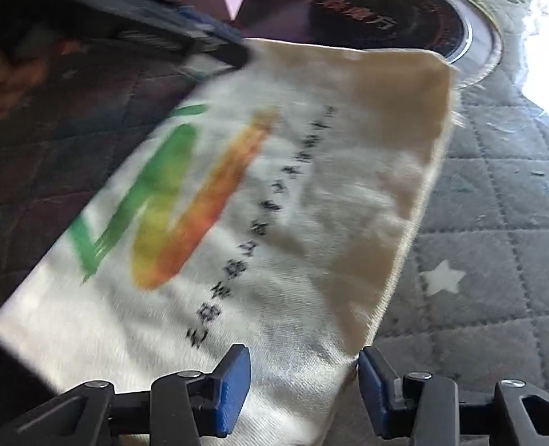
- From the camera's point of view, how much farther is the surface at (85,254) than the surface at (394,419)?
- 11.1 cm
- Give me the depth of the surface at (294,105).
- 24.4 cm
- Depth estimate for the surface at (365,237), please.
- 18.3 cm
- When you look at this picture and think about how far things are from the camera, which would you say is nearer, the surface at (48,223) or the surface at (103,337)?
- the surface at (103,337)
- i need the depth for the surface at (491,222)
- 20.5 cm
- distance the surface at (85,254) and the surface at (394,419)
- 16.8 cm
- Based on this photo, what's the distance between the surface at (48,223) and the surface at (103,337)?
- 9.2 cm
